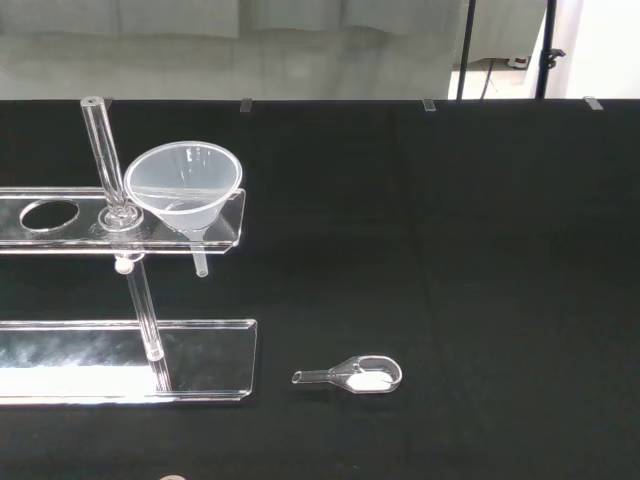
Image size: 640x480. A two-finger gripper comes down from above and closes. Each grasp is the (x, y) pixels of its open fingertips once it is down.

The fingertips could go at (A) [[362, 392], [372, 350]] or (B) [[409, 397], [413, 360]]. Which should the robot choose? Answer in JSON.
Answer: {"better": "A", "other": "misses"}

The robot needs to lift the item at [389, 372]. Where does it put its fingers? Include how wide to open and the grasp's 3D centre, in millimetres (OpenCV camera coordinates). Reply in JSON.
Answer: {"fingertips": [[366, 389], [372, 353]], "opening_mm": 45, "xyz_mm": [46, 130, 609]}

